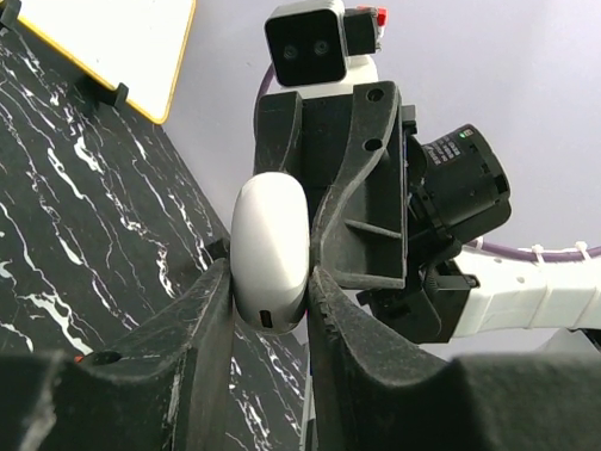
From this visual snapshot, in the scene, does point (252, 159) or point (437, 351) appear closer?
point (252, 159)

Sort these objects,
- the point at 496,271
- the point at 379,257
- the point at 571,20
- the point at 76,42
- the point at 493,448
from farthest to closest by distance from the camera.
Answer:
the point at 571,20, the point at 76,42, the point at 496,271, the point at 379,257, the point at 493,448

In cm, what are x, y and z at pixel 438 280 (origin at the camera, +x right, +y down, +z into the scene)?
(9.7, 3.9, 33.8)

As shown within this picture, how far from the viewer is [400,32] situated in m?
0.662

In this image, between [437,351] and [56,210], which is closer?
[56,210]

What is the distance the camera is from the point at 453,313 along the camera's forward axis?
1.138 ft

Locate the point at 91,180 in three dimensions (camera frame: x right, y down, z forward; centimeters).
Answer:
(-20.0, -4.3, 43.5)

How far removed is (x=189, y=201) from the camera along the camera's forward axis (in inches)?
24.93

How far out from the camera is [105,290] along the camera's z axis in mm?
376

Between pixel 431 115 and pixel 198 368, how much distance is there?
0.665 metres

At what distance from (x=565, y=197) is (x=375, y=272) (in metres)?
0.615

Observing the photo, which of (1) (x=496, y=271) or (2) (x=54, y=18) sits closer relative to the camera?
(1) (x=496, y=271)

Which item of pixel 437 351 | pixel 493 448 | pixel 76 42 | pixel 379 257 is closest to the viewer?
pixel 493 448

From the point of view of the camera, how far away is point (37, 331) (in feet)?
0.961

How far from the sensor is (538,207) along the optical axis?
0.716m

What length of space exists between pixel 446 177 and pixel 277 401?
390mm

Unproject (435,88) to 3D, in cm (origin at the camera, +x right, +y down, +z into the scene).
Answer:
(19.4, -19.7, 67.9)

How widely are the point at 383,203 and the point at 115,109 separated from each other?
448 millimetres

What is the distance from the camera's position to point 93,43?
483 mm

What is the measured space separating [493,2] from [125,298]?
0.604 metres

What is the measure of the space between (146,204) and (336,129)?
33.1 cm

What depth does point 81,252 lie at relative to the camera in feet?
1.217

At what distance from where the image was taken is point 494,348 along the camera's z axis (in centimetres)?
79.2
